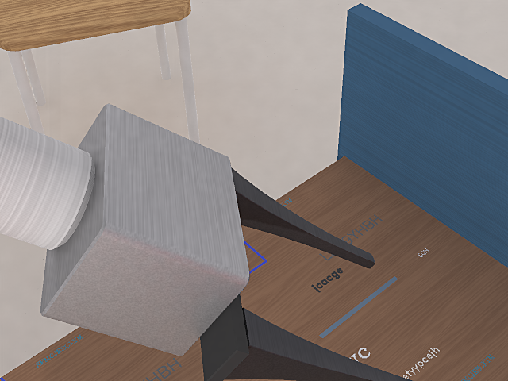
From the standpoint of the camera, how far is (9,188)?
0.871 feet

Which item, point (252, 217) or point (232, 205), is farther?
point (252, 217)

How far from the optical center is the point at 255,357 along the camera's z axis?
0.942 feet

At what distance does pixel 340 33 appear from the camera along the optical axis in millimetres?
2401

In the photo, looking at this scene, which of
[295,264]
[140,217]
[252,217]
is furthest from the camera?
[295,264]

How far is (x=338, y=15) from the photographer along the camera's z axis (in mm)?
2480

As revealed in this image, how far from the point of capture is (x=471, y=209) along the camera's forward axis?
773mm

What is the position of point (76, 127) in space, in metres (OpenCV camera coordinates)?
(-0.506, -0.180, 2.099)

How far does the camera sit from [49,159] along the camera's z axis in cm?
27.5

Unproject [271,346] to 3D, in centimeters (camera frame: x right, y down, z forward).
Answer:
(0.7, 6.2, 29.0)

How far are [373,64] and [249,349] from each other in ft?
1.814

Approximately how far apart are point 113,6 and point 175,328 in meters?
1.491

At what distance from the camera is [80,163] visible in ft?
0.928

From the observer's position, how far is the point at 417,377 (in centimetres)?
68.5

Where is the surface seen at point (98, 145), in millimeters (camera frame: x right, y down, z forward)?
(-64, -18, 300)

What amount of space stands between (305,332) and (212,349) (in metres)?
0.446

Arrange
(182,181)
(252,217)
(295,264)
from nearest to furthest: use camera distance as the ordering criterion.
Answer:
(182,181), (252,217), (295,264)

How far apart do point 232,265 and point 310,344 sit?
0.188ft

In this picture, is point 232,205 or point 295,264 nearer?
point 232,205

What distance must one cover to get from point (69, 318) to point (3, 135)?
74mm

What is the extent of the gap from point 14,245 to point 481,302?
132.0 centimetres

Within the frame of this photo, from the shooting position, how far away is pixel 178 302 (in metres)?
0.285
